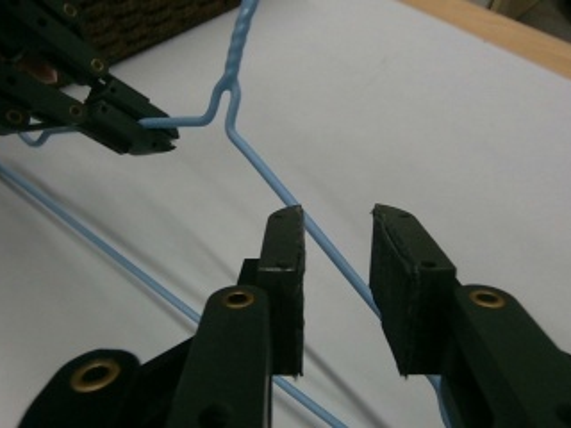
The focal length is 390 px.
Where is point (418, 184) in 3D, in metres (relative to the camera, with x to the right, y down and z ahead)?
(0.092, -0.020, 0.264)

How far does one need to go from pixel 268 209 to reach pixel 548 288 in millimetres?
175

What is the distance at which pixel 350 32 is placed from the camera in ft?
1.217

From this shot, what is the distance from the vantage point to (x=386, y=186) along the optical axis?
0.866ft

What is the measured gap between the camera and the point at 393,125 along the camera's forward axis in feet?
0.973

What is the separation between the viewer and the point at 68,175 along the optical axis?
27.8 cm

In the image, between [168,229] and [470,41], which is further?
[470,41]

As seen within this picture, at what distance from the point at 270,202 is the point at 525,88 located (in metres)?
0.241

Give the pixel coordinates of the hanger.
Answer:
(256,159)

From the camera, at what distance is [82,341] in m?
0.211

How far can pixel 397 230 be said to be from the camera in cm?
8.9

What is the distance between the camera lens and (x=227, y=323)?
66mm

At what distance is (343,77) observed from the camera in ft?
1.090

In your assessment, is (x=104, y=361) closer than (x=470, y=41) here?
Yes

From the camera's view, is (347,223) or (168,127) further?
(347,223)

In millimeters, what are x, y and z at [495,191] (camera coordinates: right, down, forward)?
(144, -15, 258)

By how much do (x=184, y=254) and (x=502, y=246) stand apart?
0.643ft

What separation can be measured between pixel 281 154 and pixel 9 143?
0.203m
